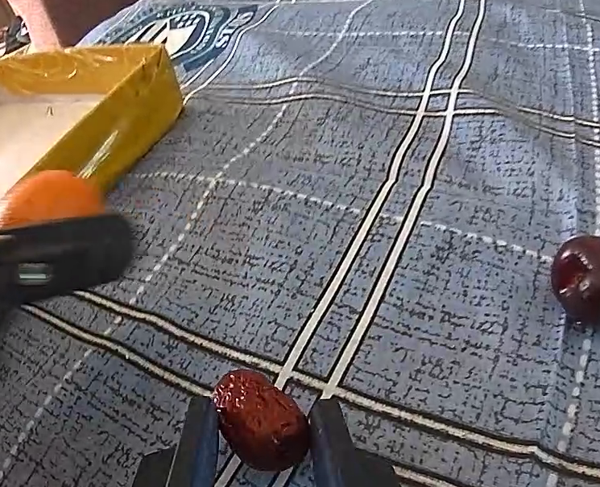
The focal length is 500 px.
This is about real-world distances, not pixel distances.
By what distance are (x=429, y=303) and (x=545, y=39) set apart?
7.67 inches

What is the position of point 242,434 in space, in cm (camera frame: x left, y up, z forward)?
(1.3, -4.5, 11.0)

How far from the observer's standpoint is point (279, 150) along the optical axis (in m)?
0.220

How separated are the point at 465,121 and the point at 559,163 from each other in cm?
4.7

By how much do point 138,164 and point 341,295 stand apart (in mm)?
139

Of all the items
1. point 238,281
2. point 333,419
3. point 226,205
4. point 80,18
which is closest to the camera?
point 333,419

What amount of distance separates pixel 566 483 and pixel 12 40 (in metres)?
2.701

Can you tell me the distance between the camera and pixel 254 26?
1.080 feet

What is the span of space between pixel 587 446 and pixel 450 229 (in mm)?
86

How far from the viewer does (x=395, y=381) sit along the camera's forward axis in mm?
134

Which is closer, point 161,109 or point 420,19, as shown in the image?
point 161,109

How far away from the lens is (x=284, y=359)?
14.5cm

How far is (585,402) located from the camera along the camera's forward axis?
0.115m

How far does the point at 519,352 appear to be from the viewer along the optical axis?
0.130 metres

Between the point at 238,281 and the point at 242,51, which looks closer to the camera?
the point at 238,281

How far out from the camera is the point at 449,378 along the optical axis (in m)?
0.131

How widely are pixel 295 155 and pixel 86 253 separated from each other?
0.405 ft

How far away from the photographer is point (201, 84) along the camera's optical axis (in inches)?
11.55

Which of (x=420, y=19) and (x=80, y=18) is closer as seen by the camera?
(x=420, y=19)

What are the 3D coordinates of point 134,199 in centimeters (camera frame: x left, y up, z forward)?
(7.6, 2.1, 21.9)

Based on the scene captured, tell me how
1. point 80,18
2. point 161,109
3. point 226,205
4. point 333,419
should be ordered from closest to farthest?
point 333,419 → point 226,205 → point 161,109 → point 80,18

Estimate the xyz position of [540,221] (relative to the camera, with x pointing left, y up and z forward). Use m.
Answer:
(-0.085, 0.009, 0.161)

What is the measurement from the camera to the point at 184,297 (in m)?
0.172
